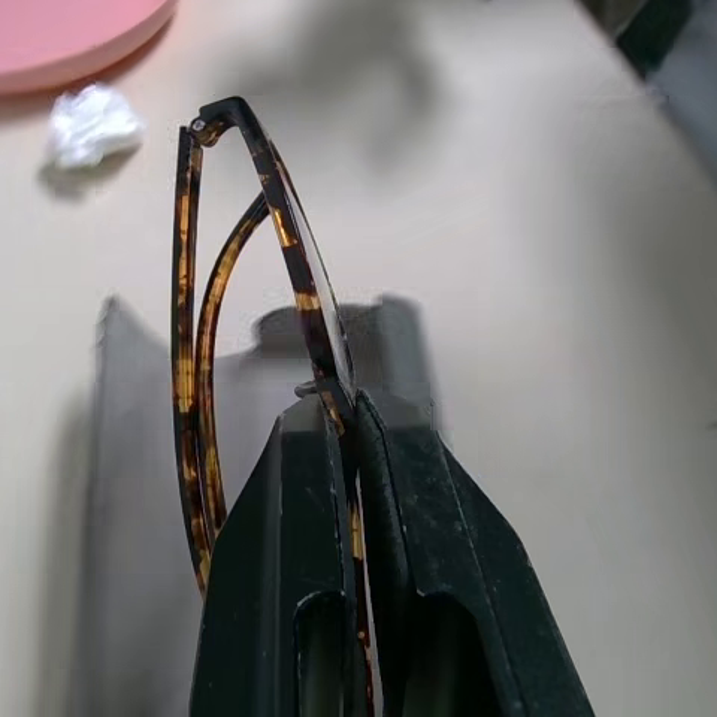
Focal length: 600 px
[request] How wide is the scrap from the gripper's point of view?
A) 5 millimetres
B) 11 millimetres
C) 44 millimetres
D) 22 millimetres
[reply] C
